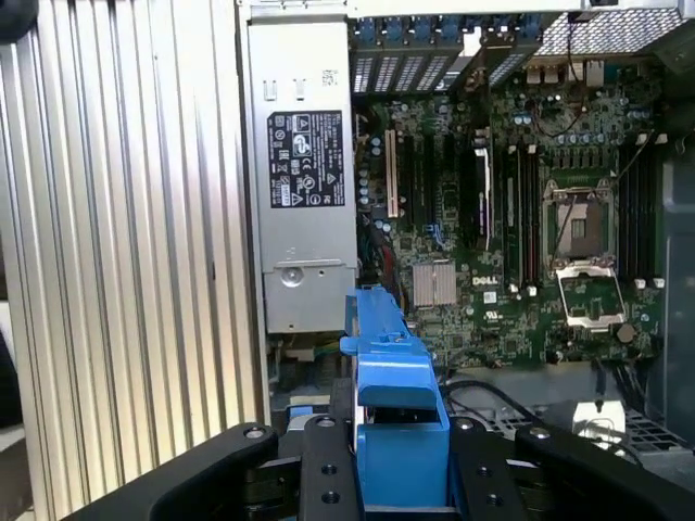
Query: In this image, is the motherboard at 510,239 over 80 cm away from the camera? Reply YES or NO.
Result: NO
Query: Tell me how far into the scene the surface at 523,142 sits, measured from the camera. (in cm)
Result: Around 43.5 cm
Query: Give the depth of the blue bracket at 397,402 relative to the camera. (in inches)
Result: Around 4.2 in
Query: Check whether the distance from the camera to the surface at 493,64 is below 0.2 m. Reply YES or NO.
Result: NO
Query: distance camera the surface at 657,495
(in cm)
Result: Around 8.2 cm
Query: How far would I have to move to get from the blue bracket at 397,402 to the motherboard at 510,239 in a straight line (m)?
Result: Around 0.380 m
